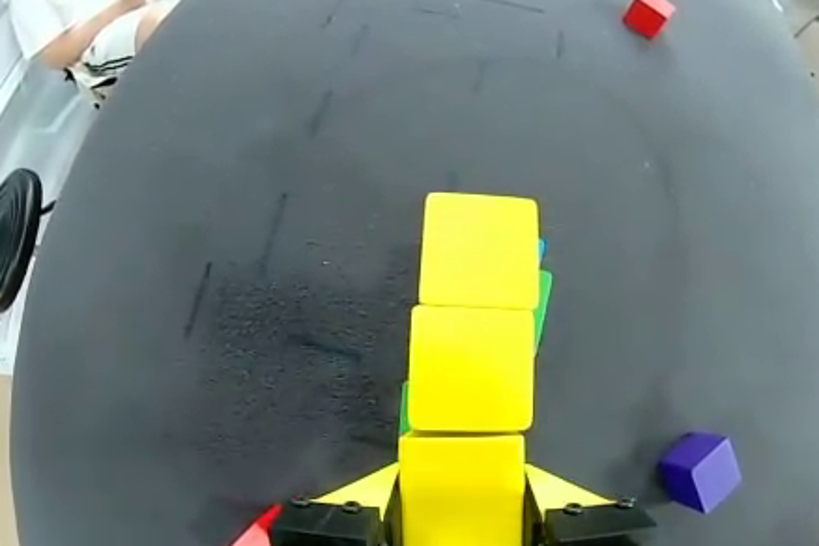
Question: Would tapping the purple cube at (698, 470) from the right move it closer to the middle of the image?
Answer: yes

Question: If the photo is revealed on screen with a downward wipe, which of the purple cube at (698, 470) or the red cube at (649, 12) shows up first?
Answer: the red cube

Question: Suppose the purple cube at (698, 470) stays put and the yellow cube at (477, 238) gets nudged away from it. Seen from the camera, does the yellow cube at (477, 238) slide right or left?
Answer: left

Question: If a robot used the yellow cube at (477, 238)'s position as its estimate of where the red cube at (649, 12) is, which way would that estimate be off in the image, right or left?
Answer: left

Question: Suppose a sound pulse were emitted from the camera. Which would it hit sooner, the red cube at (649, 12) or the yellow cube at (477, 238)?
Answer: the yellow cube

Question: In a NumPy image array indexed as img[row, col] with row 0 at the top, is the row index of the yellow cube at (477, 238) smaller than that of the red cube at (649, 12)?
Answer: no

